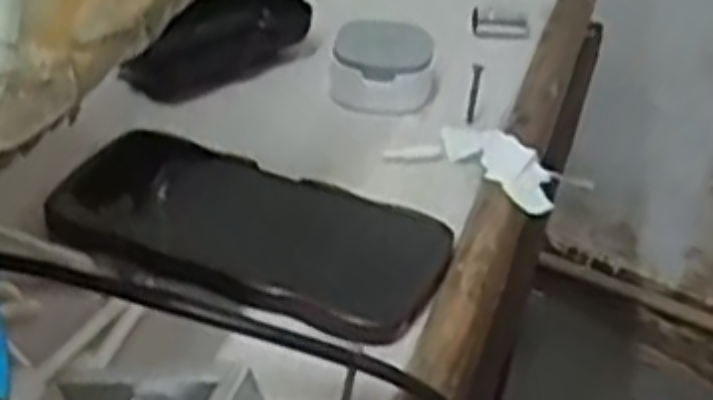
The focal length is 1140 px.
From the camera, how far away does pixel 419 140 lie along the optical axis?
22.95 inches

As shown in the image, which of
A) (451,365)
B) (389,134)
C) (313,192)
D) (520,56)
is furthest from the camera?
(520,56)

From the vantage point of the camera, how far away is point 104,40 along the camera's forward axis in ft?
1.09

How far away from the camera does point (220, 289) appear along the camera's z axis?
0.47 m

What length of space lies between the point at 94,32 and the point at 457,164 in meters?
0.27

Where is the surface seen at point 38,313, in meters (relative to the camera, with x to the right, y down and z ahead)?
(-0.126, 0.045, 0.449)

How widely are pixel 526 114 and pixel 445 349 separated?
195 millimetres

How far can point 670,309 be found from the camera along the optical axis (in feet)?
5.17

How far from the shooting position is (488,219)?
1.686 ft

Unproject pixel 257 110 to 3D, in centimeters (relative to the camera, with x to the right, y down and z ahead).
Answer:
(-5.5, -4.9, 63.3)

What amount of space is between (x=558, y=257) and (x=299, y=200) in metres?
1.18

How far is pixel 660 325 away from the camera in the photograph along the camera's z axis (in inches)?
62.64

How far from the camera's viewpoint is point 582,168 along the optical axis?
5.162 feet

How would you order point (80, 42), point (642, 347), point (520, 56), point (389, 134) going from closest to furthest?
point (80, 42), point (389, 134), point (520, 56), point (642, 347)

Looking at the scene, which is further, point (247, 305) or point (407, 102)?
point (407, 102)

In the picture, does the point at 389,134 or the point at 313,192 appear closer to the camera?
the point at 313,192

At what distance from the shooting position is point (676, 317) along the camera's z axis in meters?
1.57

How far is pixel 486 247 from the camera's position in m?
0.49

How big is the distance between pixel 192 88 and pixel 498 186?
0.679ft

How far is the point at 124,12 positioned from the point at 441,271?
0.19 metres

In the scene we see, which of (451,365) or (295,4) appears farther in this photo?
(295,4)

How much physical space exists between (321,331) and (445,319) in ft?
0.16

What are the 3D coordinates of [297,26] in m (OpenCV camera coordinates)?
(-0.033, -0.096, 0.640)
